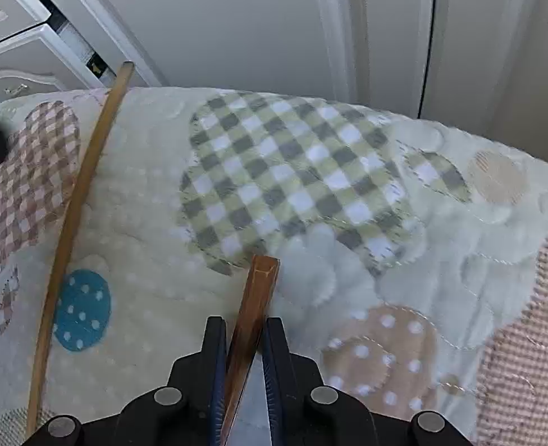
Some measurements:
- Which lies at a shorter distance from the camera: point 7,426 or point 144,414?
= point 144,414
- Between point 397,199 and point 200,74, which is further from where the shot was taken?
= point 200,74
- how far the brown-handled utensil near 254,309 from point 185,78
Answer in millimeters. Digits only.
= 415
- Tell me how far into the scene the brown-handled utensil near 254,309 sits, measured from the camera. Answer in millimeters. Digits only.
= 123
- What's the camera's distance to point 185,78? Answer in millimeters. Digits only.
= 445
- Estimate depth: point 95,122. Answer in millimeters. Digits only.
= 191
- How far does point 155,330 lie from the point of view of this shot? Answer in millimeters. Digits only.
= 136
